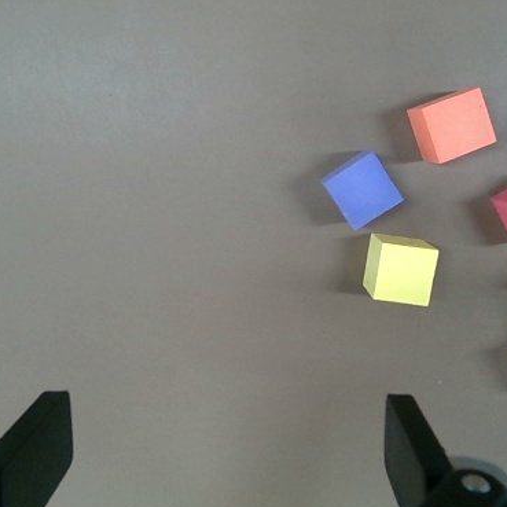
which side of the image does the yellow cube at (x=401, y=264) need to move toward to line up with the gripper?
Left
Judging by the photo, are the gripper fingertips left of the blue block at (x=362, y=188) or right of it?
Left
